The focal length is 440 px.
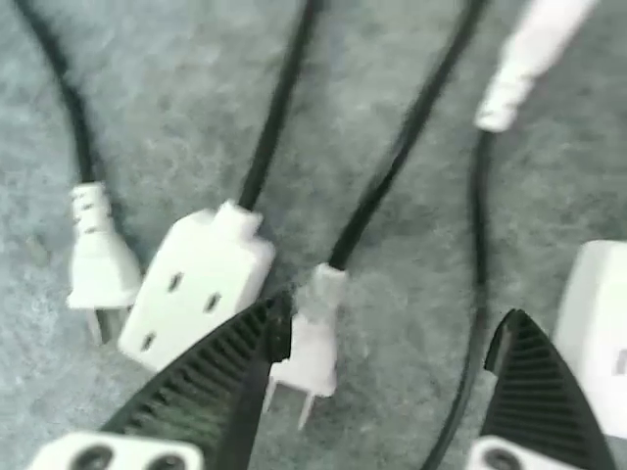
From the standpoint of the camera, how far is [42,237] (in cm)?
14.7

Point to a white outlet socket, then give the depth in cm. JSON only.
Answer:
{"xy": [196, 286], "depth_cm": 13.4}

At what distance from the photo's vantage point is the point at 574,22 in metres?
0.11

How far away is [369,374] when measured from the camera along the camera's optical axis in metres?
0.14

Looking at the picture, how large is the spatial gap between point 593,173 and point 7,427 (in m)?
0.22

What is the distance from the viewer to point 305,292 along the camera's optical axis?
5.54 inches

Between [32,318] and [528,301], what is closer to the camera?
[528,301]

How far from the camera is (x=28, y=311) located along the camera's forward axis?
15.4 centimetres

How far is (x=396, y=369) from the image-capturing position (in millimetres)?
141

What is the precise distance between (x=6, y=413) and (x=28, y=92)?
0.12 m

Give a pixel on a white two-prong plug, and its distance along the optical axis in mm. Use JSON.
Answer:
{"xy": [312, 345], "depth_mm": 142}

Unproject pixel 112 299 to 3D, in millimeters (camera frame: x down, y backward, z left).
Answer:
(21, -144, 68)

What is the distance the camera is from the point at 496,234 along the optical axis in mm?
127

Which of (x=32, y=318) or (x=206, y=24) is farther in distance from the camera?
(x=32, y=318)

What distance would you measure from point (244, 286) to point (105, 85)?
0.240 ft

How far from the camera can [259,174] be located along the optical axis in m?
0.13

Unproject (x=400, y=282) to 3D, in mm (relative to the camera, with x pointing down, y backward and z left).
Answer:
(14, -135, -24)

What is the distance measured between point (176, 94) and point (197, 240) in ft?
0.14
